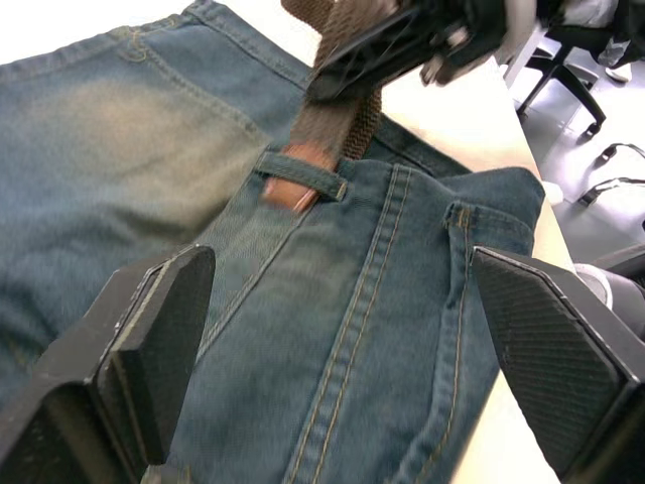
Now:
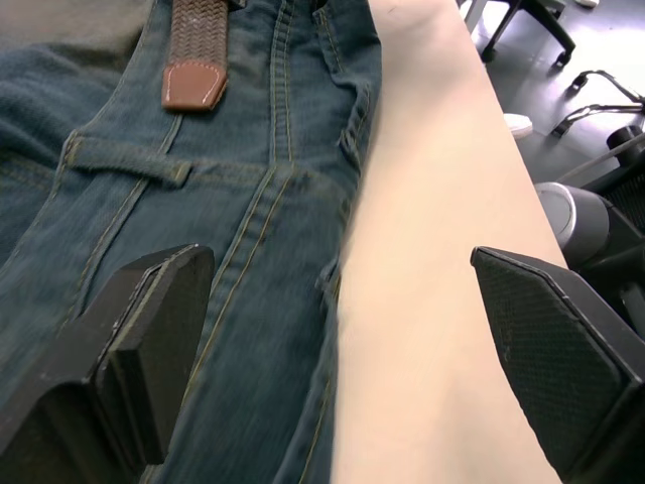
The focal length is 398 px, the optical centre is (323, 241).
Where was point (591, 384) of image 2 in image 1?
on the gripper
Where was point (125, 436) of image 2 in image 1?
on the gripper
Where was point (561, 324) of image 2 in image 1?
on the gripper
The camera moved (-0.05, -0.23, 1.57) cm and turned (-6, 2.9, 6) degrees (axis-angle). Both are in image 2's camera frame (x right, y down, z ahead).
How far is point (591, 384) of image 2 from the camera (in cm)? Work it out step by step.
Match in image 1: it moves with the camera, so can't triangulate
Depth ≈ 6.2 cm
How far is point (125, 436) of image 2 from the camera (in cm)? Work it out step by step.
Match in image 1: it moves with the camera, so can't triangulate
Depth ≈ 6.2 cm
